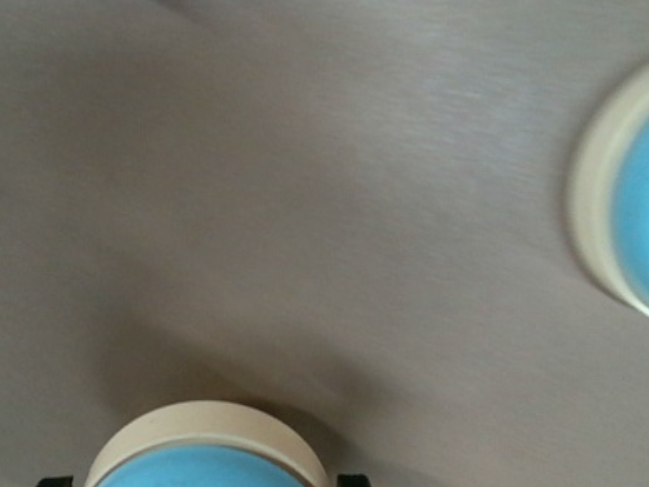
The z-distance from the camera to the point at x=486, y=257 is 15.3 cm.
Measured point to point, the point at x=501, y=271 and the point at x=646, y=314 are 3.6 cm apart.
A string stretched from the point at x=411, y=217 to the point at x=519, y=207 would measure 2.4 cm.
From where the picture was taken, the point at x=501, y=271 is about 15.5 cm away.
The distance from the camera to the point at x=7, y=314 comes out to 14.7 cm.
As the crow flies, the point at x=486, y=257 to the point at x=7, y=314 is 11.4 cm.
